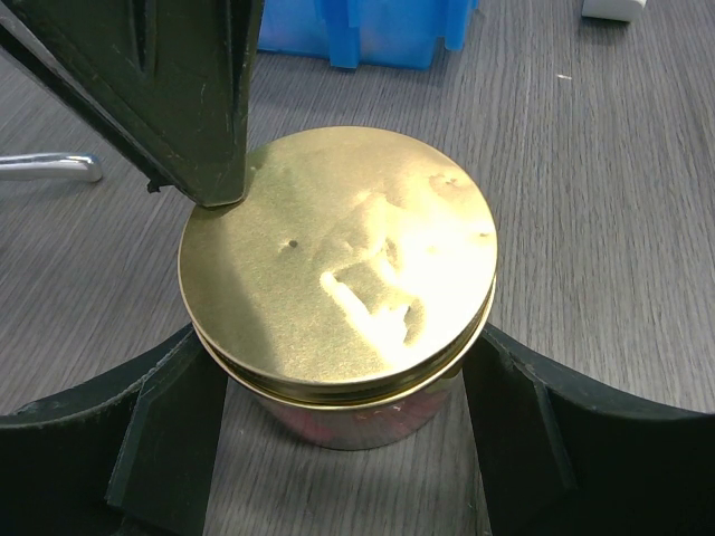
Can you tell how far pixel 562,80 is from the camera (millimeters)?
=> 243 millimeters from the camera.
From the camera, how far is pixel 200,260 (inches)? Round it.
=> Approximately 4 inches.
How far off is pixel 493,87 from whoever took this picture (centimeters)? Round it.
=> It's 24 centimeters away.
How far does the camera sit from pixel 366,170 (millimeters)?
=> Pixel 366,170 sits about 122 millimeters away.
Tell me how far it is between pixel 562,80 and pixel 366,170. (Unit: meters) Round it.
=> Straight line: 0.18 meters.
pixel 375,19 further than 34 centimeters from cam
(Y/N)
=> N.
